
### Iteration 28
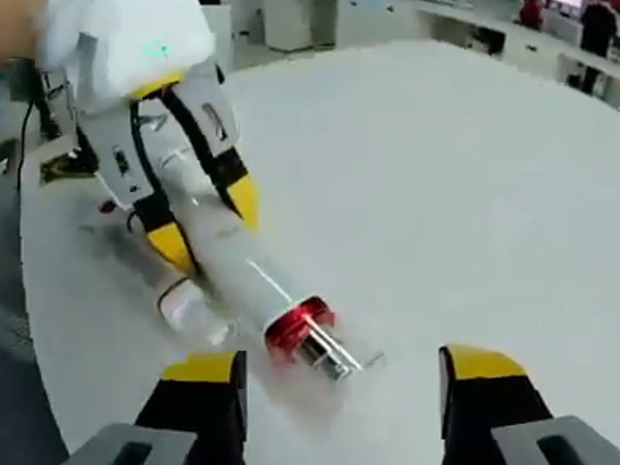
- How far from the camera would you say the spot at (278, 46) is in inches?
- 130.6 inches.

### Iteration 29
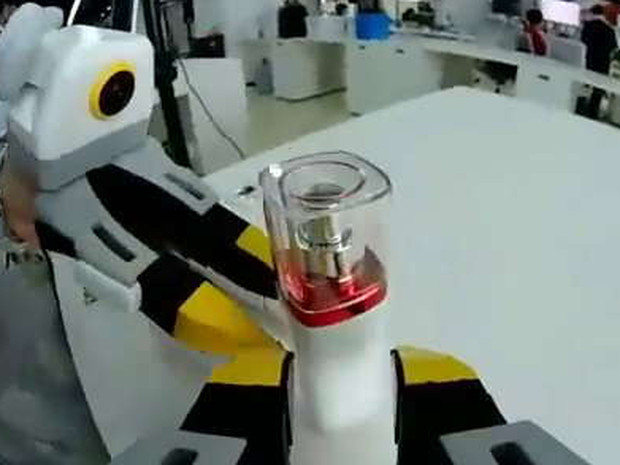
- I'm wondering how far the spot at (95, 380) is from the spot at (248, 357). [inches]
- 8.4 inches.
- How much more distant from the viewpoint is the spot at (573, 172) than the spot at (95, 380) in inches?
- 8.4 inches.
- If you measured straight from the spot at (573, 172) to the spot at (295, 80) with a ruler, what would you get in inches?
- 132.1 inches.
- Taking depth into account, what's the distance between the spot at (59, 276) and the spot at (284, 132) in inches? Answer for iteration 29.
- 100.0 inches.
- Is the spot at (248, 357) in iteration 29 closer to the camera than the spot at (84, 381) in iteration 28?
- Yes.
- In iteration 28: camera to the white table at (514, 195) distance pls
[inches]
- 11.7 inches.
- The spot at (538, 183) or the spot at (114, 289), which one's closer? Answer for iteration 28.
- The spot at (114, 289).
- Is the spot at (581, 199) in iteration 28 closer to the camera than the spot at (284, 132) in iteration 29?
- Yes.
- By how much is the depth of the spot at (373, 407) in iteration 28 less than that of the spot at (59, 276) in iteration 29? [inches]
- 6.4 inches.
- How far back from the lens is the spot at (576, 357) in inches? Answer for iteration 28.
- 6.4 inches.
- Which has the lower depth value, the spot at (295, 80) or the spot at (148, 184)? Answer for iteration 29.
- The spot at (148, 184).
